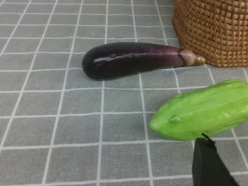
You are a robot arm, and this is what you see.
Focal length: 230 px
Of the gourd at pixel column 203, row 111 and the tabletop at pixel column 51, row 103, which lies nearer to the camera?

gourd

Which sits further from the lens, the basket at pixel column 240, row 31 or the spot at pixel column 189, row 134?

basket at pixel column 240, row 31

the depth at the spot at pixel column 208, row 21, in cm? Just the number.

30.5

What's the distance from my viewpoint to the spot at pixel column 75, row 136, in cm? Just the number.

24.6

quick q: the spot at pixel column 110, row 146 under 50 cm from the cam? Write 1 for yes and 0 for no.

1

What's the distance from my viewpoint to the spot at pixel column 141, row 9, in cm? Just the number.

45.3

